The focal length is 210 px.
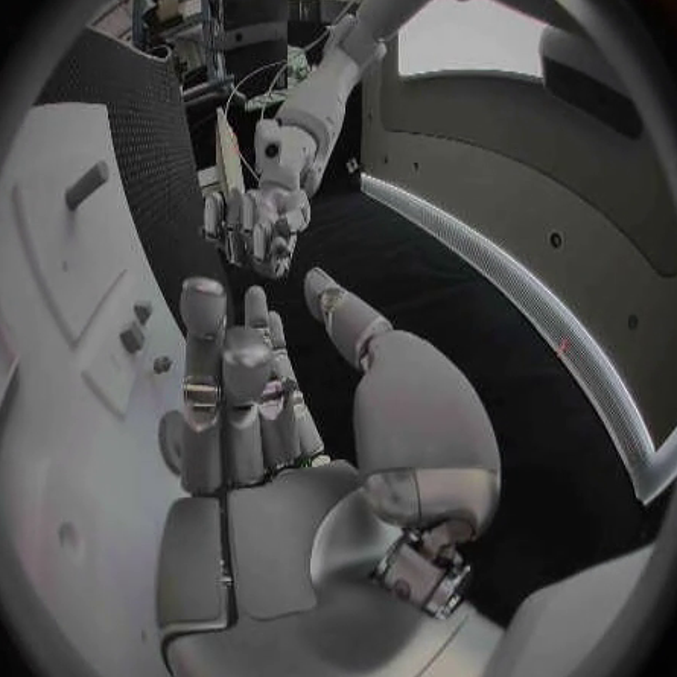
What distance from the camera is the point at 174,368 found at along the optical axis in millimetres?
224

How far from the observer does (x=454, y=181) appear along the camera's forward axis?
1323 mm

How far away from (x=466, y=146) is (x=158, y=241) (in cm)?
182.2

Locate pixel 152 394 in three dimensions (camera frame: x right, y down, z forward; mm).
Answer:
(-208, 50, 166)

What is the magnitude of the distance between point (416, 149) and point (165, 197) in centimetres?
208.5

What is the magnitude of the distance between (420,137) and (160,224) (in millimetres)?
2081

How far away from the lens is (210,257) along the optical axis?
492mm

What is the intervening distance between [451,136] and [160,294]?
185.4 centimetres

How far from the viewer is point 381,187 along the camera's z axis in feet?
7.016

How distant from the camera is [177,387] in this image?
0.732 ft

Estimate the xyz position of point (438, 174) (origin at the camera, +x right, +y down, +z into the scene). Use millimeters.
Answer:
(878, -1144, 1433)

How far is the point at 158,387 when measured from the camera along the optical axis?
18.0 cm

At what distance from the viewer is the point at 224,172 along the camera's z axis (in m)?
0.901

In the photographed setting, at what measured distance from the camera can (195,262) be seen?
37.4 cm

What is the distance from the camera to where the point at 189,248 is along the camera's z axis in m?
0.346

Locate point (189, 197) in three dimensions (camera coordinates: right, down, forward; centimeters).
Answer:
(-35.0, -27.3, 35.9)
